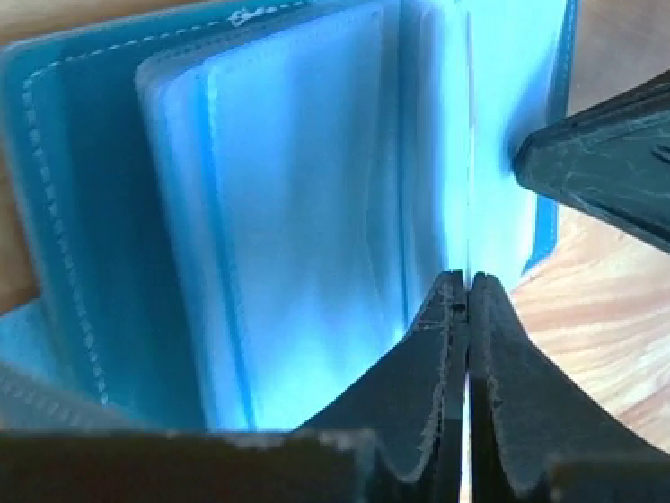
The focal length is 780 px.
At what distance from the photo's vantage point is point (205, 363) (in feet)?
0.477

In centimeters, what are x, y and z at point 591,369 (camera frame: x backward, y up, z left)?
(-31.8, -5.0, -10.8)

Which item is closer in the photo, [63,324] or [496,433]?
[496,433]

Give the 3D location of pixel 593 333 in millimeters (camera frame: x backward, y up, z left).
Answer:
(-307, -34, -105)

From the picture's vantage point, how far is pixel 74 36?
0.396 ft

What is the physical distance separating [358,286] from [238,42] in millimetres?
61

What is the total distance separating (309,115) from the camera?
147 millimetres

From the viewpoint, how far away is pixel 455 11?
0.156 meters

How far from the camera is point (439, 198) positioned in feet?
0.545

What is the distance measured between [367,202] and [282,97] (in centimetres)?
3.6

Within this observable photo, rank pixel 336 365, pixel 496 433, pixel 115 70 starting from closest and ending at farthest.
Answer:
1. pixel 496 433
2. pixel 115 70
3. pixel 336 365

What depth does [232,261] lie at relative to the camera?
14.2 centimetres

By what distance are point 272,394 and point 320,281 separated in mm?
24

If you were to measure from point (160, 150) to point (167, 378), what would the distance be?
0.044 m

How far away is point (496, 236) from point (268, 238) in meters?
0.083

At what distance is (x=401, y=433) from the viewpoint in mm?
77

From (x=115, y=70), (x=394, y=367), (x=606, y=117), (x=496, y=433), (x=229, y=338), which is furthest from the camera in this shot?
(x=606, y=117)

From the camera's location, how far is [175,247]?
135 millimetres

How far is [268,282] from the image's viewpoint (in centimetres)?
15.1

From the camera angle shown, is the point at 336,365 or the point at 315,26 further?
the point at 336,365

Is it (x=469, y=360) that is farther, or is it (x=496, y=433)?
(x=469, y=360)

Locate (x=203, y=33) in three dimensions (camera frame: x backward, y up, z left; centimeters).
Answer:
(-13.5, 3.7, 2.2)
